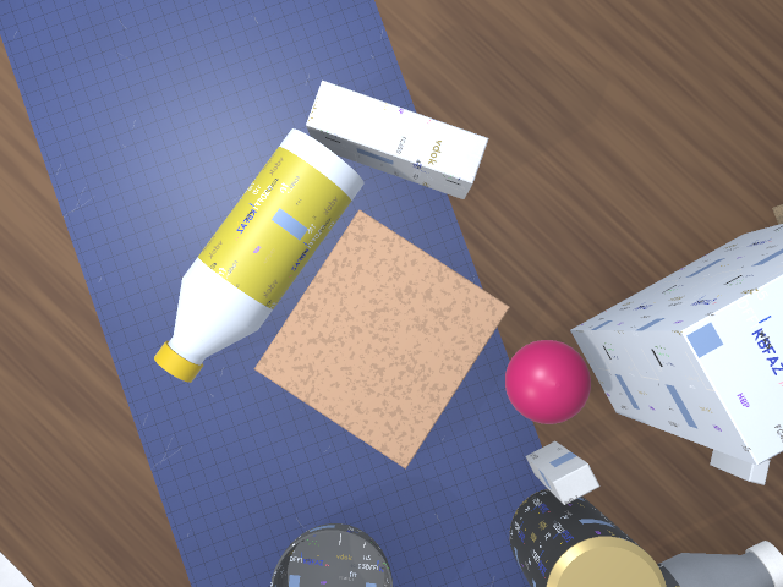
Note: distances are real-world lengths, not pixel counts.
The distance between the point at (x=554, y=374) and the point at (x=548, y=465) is 6cm.
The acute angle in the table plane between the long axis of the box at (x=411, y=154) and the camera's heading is 70 degrees.
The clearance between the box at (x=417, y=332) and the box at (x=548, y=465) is 7cm.
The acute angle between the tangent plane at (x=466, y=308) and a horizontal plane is 0 degrees.
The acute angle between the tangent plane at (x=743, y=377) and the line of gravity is 90 degrees.
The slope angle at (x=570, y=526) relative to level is 90 degrees.
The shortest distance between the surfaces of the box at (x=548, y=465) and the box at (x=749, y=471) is 10cm.
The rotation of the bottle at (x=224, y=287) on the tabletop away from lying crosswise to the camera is 54 degrees.
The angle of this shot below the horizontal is 87 degrees.
